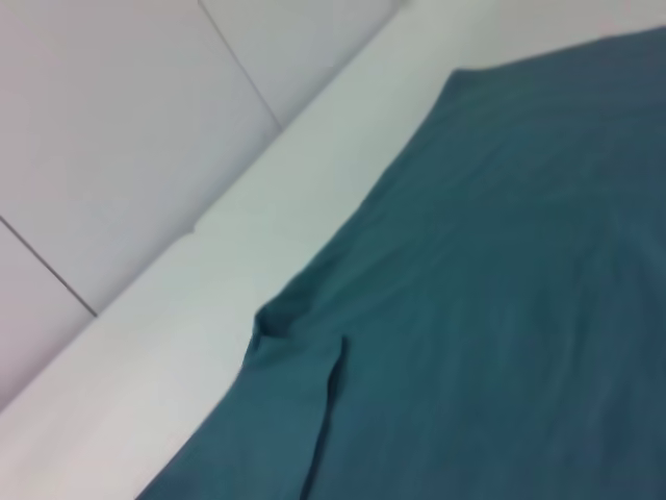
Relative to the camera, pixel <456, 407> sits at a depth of 372 millimetres.
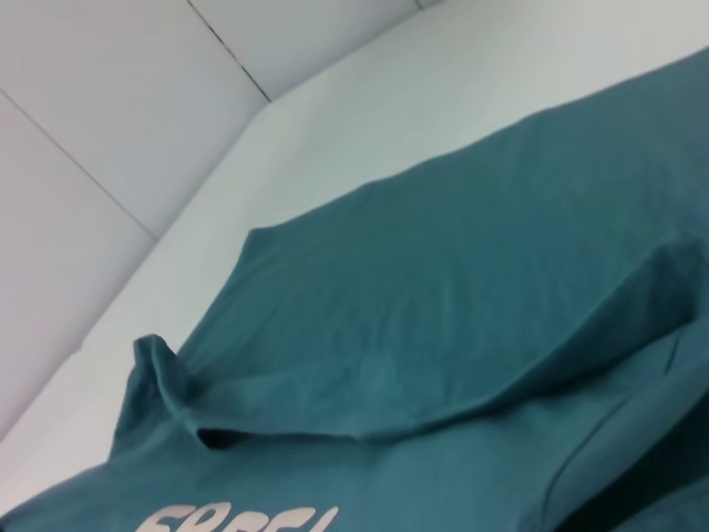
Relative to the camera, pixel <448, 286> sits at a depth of 441 millimetres.
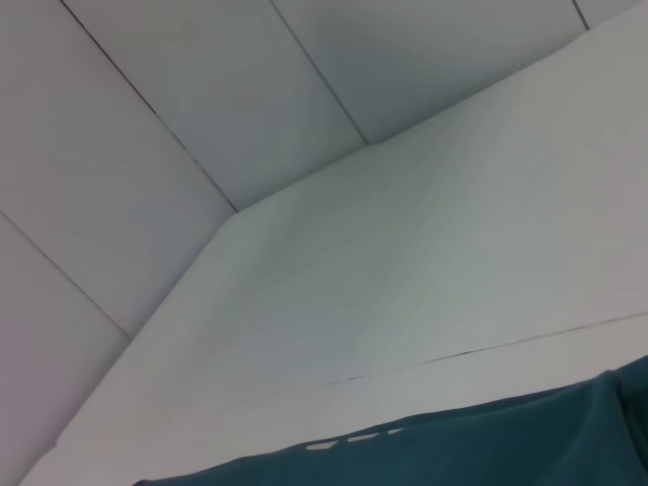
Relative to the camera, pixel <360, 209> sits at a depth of 867 millimetres.
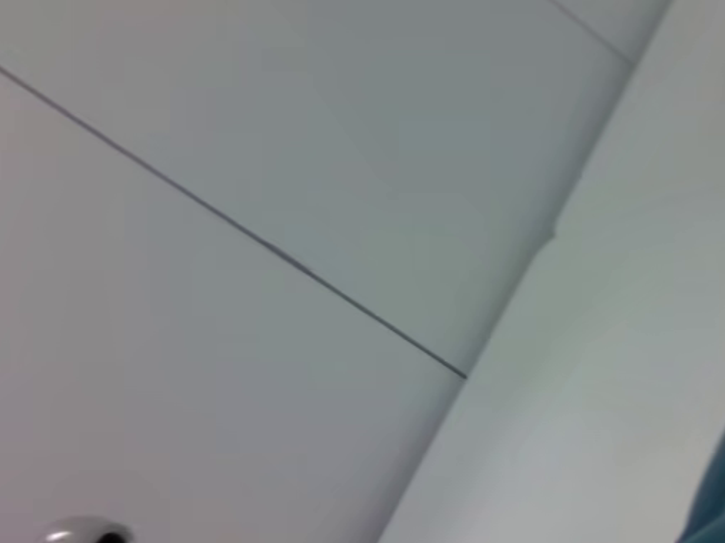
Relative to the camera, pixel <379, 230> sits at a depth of 812 millimetres.
